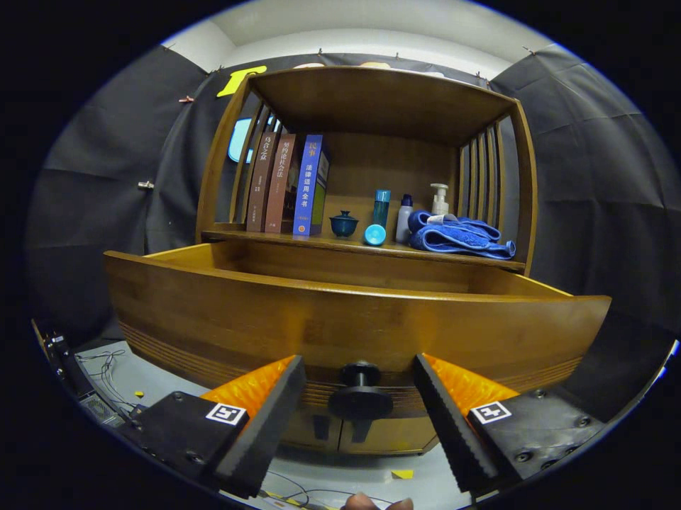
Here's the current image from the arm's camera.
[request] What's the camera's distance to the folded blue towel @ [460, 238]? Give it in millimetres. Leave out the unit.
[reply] 334
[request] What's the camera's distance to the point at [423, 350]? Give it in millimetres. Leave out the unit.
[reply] 135
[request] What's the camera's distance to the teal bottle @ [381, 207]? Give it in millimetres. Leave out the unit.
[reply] 543
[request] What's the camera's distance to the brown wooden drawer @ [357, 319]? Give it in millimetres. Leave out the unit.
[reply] 134
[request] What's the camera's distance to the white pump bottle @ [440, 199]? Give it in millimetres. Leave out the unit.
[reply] 534
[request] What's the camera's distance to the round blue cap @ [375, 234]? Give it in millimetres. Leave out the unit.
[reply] 354
